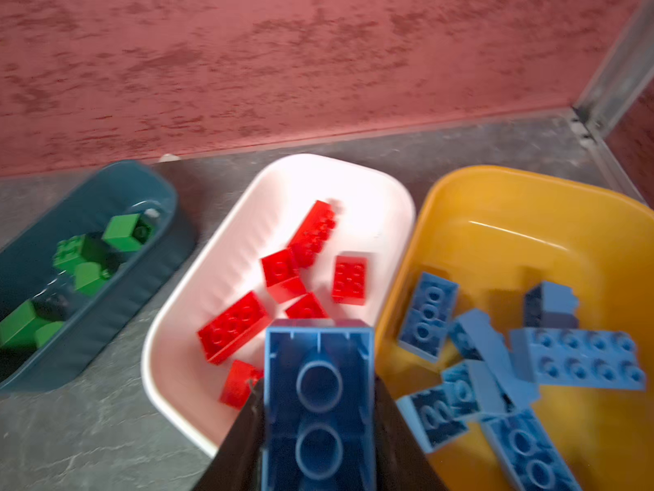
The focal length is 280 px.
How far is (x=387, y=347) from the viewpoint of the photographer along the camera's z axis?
0.750ft

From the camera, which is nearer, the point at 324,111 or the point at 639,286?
the point at 639,286

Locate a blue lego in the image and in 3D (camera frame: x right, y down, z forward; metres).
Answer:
[319, 450], at (-0.002, 0.053, 0.077)

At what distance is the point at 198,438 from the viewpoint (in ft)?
0.584

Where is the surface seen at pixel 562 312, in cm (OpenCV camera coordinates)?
(17.4, 4.6, 21.4)

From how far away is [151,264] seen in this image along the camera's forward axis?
0.917 feet

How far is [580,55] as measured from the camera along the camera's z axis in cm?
33.2

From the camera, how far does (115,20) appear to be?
0.293 m

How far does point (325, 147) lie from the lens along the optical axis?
38.7 cm

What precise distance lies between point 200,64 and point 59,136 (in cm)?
30.7

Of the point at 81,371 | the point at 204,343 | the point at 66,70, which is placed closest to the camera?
the point at 204,343

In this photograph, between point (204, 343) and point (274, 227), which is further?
point (274, 227)

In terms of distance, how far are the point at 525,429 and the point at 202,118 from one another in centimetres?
48.1

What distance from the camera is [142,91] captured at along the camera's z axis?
36.4 cm

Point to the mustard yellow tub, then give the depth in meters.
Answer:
(519, 187), 0.247 meters

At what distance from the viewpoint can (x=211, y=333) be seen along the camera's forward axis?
25.5 cm

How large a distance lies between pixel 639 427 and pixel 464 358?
0.315ft

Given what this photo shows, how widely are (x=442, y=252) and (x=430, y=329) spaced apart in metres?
0.081

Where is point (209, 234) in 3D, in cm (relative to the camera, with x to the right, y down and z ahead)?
(-15.0, -1.4, 34.4)
